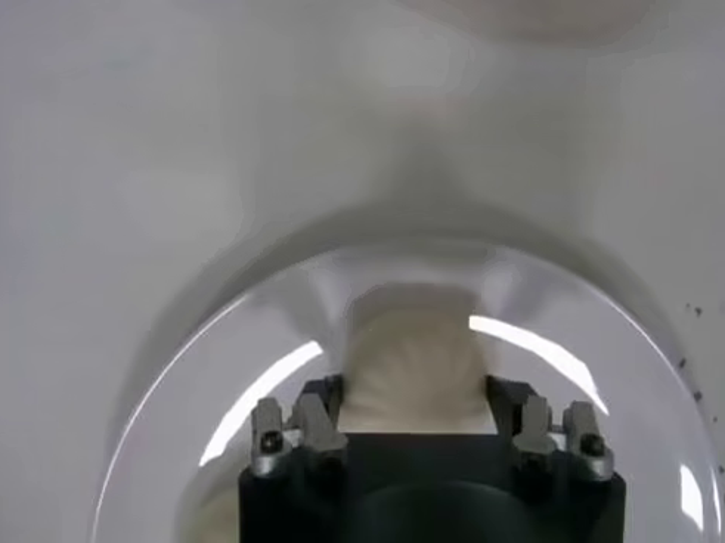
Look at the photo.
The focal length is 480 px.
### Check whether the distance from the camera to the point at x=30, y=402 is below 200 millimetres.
No.

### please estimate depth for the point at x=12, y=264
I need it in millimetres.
247 millimetres.

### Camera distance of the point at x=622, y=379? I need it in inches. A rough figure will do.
10 inches.

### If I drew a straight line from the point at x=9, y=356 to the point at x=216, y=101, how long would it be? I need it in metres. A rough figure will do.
0.16 metres.

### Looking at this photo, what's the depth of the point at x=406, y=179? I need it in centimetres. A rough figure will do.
25 centimetres.

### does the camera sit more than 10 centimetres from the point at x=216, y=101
Yes.

